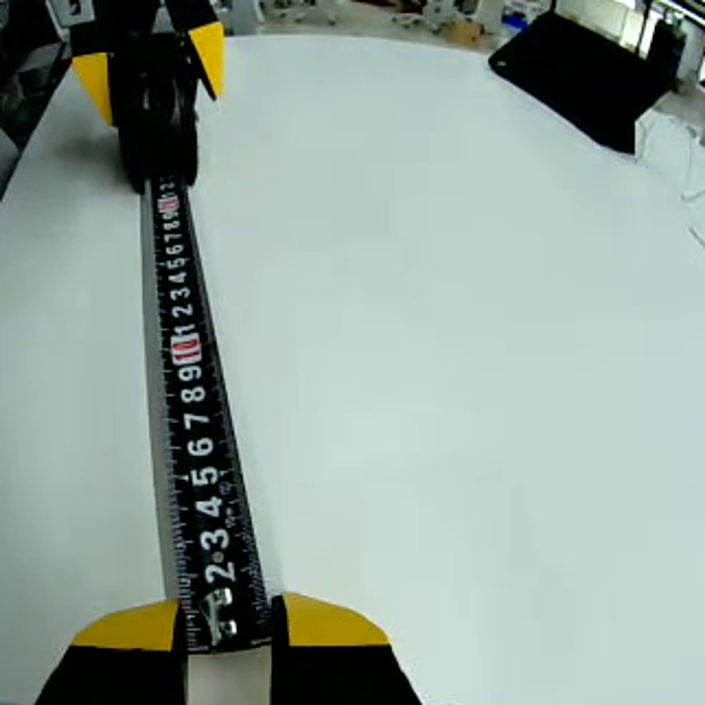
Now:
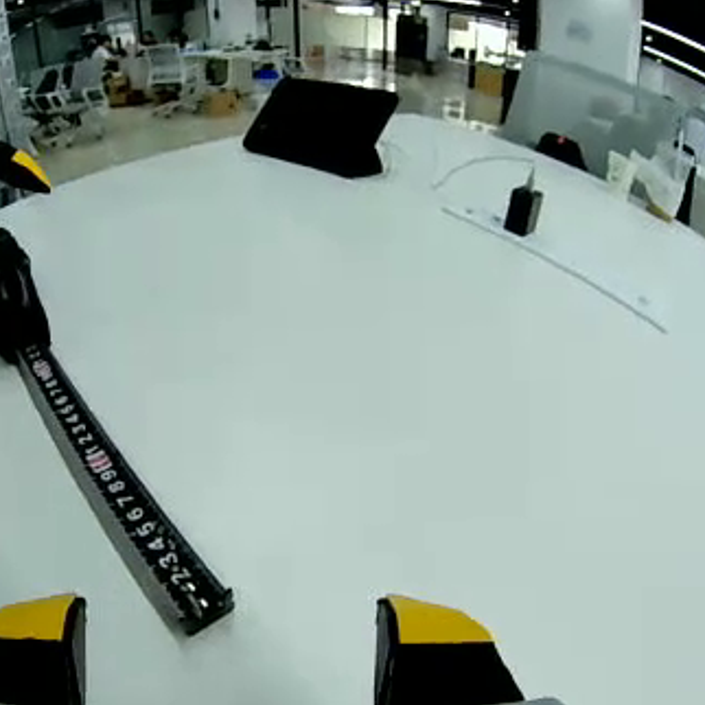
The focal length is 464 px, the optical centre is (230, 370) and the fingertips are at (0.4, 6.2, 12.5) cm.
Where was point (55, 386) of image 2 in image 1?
[175, 230]
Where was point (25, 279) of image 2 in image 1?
[181, 92]
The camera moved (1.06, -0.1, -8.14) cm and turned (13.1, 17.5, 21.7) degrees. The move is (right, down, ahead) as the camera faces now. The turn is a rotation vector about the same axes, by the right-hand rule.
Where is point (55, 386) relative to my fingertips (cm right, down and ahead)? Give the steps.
Match in image 1: (175, 230)
Lens distortion: too large to triangulate
Estimated depth ≈ 27.8 cm
Right of the camera ≈ -11.0 cm
Down from the camera ≈ 1.0 cm
Offset = (right, down, depth) - fingertips = (-11.0, 1.0, 27.8) - (0.4, 6.2, 12.5) = (-11.4, -5.2, 15.3) cm
Between the fingers? no
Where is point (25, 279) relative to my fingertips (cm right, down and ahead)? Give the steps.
Match in image 1: (181, 92)
Lens distortion: too large to triangulate
Estimated depth ≈ 30.5 cm
Right of the camera ≈ -14.7 cm
Down from the camera ≈ -6.6 cm
Offset = (right, down, depth) - fingertips = (-14.7, -6.6, 30.5) - (0.4, 6.2, 12.5) = (-15.1, -12.8, 18.0) cm
Between the fingers? no
